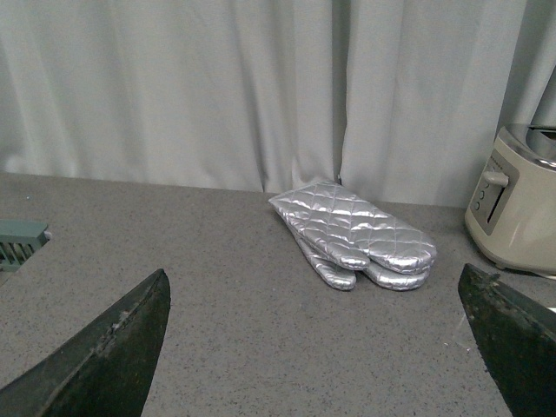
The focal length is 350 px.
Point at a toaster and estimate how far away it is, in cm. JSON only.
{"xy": [510, 213], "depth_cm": 48.9}
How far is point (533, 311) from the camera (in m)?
0.076
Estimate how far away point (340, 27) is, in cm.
54.3
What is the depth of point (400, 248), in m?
0.501
